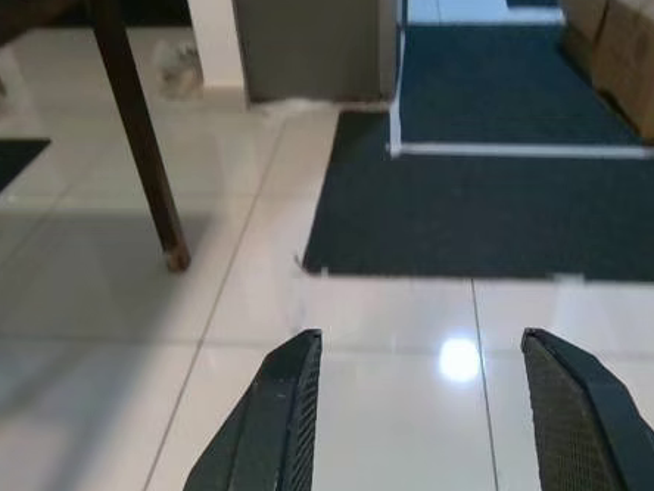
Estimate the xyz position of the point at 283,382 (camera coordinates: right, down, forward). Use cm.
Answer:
(-0.6, 2.0, 8.6)

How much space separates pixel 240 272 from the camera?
4.218ft

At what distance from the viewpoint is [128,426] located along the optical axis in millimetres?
980

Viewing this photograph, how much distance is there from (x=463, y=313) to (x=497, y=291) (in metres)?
0.096

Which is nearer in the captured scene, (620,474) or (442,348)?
(620,474)

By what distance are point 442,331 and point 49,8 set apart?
80.7cm

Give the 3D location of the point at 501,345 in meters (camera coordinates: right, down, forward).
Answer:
(0.314, 0.179, 1.060)

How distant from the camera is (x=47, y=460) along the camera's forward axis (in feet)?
3.083

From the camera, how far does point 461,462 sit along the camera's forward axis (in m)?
0.879

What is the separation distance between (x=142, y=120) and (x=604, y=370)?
110.8 cm

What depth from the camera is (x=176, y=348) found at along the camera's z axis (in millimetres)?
1118

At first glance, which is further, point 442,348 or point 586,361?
point 442,348

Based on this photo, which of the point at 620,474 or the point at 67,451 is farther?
the point at 67,451

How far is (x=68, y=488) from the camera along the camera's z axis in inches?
35.42

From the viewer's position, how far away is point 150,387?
3.433 feet

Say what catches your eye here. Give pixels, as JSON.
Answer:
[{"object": "black mat", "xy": [535, 205]}]

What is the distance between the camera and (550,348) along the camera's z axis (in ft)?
0.306

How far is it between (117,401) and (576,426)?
104.7 centimetres
